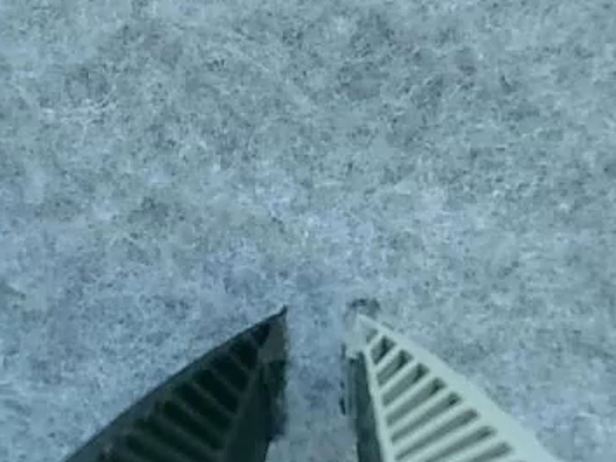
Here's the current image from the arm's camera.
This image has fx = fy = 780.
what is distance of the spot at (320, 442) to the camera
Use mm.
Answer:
The spot at (320, 442) sits about 134 mm away.
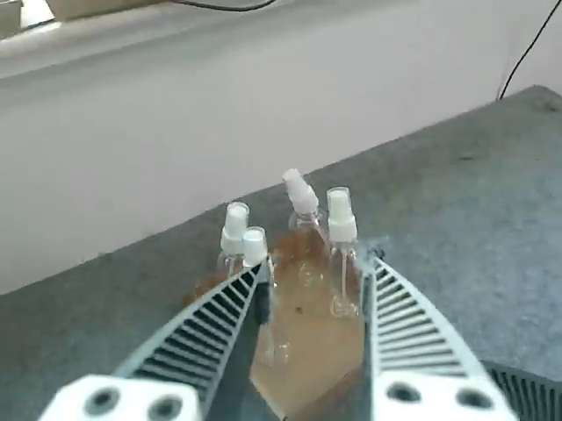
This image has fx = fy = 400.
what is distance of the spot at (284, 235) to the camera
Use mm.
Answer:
The spot at (284, 235) sits about 429 mm away.
